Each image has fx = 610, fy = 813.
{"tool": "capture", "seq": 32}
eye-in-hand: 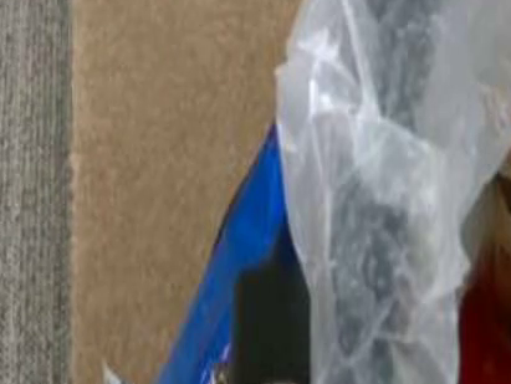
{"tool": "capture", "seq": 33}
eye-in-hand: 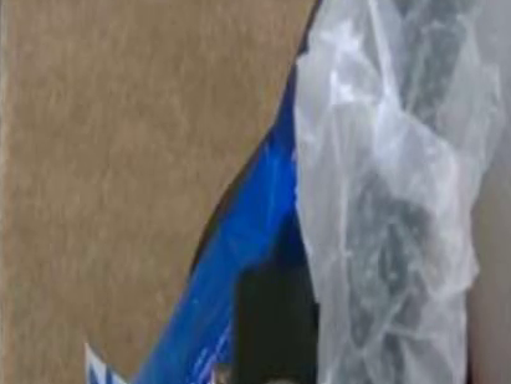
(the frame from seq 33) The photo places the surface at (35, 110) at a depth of 54 centimetres.
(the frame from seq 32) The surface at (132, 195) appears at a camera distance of 47 centimetres.
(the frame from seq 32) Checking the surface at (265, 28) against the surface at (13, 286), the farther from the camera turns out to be the surface at (265, 28).
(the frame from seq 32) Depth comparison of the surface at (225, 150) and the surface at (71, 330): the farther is the surface at (225, 150).
